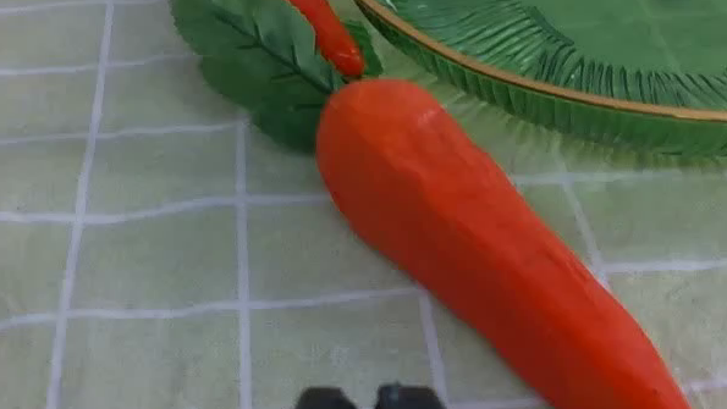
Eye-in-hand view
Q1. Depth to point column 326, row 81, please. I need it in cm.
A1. I'd say 32.7 cm.

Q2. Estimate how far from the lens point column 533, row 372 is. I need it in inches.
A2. About 10.4 in from the camera.

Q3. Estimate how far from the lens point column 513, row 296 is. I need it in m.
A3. About 0.263 m from the camera.

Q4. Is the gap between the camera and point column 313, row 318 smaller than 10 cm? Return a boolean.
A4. false

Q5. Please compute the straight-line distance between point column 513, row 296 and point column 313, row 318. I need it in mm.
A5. Close to 56 mm.

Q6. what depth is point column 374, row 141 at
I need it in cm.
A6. Looks like 28.9 cm.

